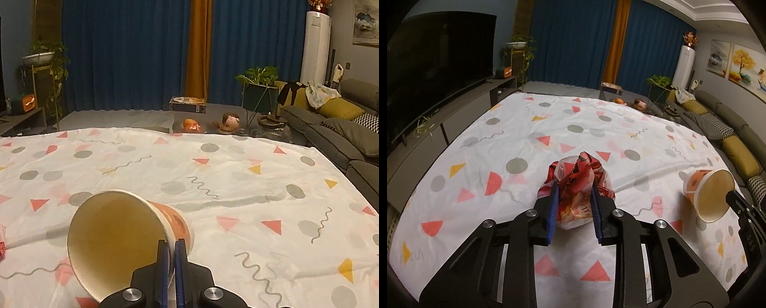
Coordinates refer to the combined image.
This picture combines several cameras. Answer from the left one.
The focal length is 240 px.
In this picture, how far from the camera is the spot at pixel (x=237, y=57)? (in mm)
2913 millimetres
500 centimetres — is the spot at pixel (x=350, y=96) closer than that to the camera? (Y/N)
Y
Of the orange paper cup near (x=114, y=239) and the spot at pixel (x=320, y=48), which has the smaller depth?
The orange paper cup near (x=114, y=239)
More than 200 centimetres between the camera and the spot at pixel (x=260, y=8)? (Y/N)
Y
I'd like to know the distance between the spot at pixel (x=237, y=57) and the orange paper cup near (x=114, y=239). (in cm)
315.7 centimetres
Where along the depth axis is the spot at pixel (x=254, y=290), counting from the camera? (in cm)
16.3 centimetres
